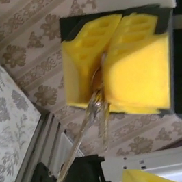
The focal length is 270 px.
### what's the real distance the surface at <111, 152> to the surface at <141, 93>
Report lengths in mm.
Just about 729 mm.

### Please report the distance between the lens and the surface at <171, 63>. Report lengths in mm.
It's 130 mm away.

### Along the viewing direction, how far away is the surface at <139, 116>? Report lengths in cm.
Close to 77.0 cm.

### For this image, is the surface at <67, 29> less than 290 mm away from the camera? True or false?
True.

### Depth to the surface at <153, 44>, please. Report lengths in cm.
Roughly 11.6 cm from the viewpoint.

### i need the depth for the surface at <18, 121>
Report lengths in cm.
Approximately 59.0 cm.

